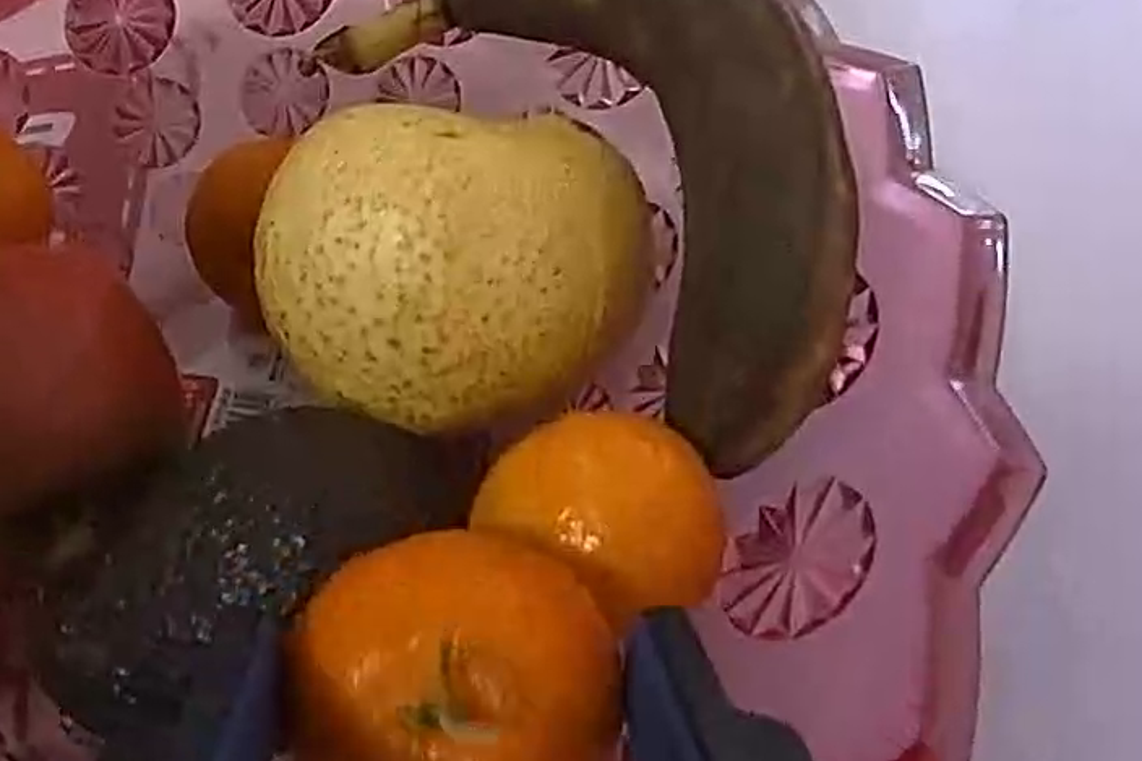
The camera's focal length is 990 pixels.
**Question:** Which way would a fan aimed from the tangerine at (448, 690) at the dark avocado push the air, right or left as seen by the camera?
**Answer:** Left.

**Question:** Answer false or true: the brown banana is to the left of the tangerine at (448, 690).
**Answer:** False.

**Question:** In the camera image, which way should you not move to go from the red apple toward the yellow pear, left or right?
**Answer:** Left.

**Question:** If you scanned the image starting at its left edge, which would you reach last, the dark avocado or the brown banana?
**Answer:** The brown banana.

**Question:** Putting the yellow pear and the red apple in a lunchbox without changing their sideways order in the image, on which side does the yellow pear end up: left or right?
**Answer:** Right.

